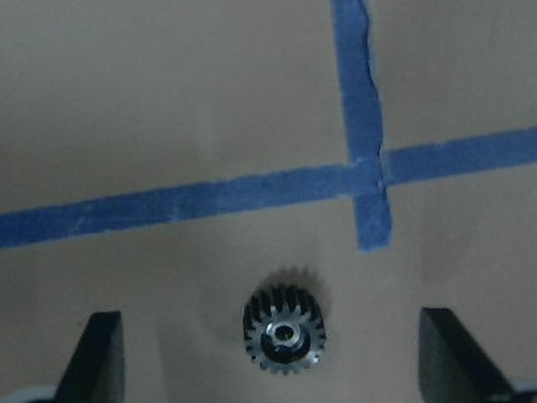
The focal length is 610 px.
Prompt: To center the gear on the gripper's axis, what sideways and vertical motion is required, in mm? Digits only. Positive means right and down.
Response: (5, -1)

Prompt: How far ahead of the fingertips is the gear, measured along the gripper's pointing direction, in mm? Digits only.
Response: 5

